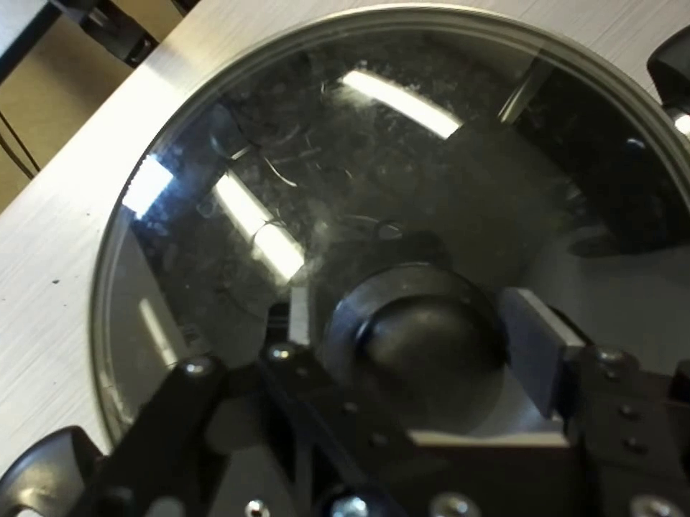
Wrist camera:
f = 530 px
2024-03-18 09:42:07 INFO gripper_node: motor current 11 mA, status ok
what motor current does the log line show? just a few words 11 mA
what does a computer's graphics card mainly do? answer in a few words renders images for the display
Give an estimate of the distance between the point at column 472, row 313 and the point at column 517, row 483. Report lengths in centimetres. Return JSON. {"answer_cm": 7.5}
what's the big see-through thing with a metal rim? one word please lid
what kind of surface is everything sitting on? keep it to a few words a shiny brushed metal surface
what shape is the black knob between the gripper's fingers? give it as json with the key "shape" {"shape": "round"}
